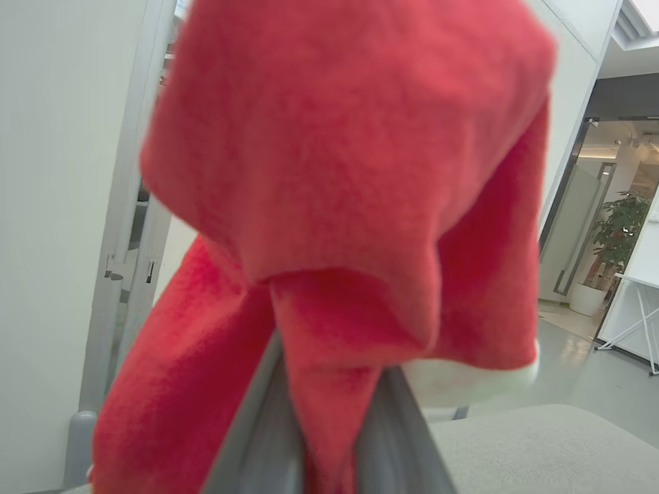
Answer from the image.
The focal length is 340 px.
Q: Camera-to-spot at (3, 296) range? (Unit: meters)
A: 0.431 m.
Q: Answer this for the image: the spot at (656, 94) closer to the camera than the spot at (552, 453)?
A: No.
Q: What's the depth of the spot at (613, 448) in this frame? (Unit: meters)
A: 0.621 m.
